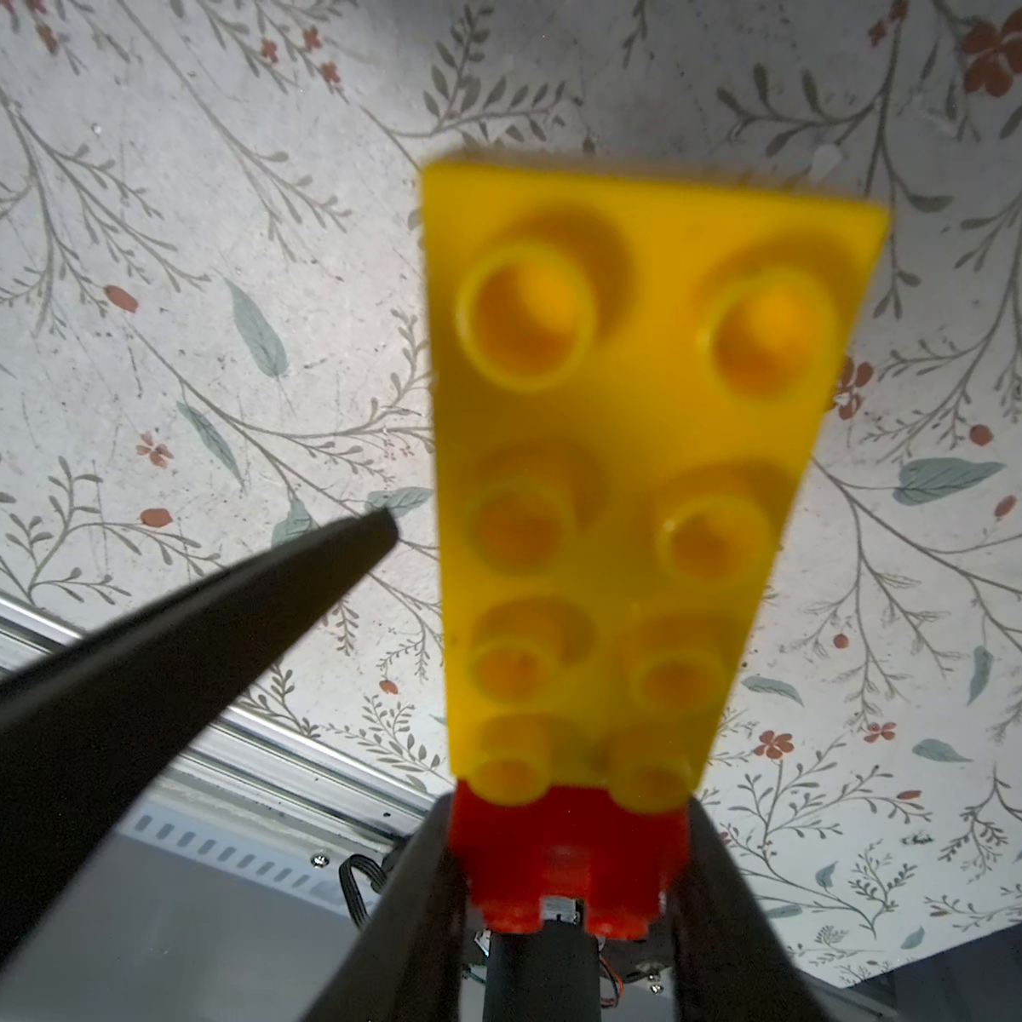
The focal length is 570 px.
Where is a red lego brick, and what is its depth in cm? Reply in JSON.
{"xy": [566, 846], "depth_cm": 8.0}
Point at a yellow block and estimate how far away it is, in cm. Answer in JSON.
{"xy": [640, 313], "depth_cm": 4.4}
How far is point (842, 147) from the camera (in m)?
0.137
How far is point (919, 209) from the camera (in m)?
0.144
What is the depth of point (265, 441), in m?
0.179
